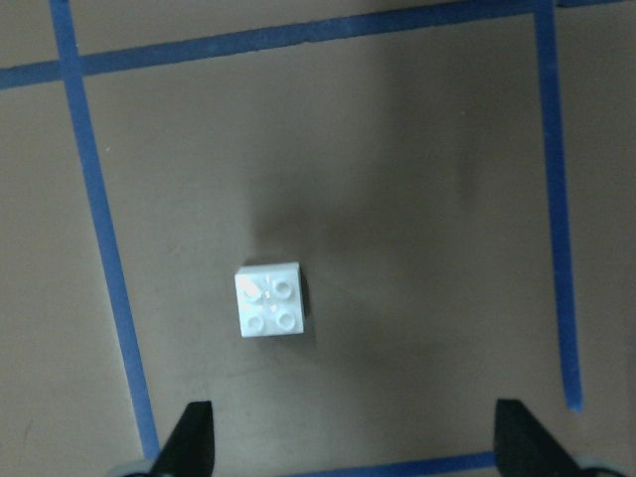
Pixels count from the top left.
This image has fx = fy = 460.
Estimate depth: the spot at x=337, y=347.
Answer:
Relative to the camera, the spot at x=337, y=347 sits at a depth of 0.235m.
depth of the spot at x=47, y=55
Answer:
The z-distance from the camera to the spot at x=47, y=55 is 0.220m.
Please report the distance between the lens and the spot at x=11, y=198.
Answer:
Seen from the camera, the spot at x=11, y=198 lies at a depth of 0.224m.
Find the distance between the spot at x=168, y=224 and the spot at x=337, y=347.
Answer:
A string stretched from the spot at x=168, y=224 to the spot at x=337, y=347 would measure 0.105m.
